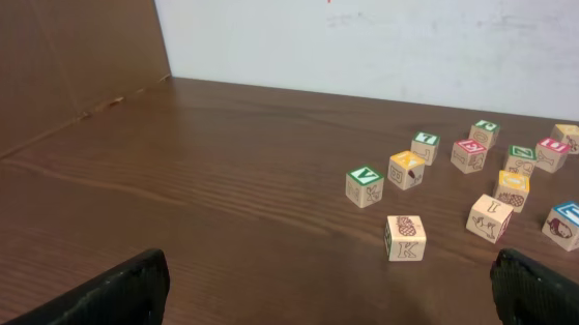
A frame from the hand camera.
What's the actual width across the pineapple-picture block?
A: 113 mm
B: 62 mm
C: 34 mm
C

i need the depth for the pineapple-picture block
A: 122 mm
B: 288 mm
C: 442 mm
D: 187 mm
B

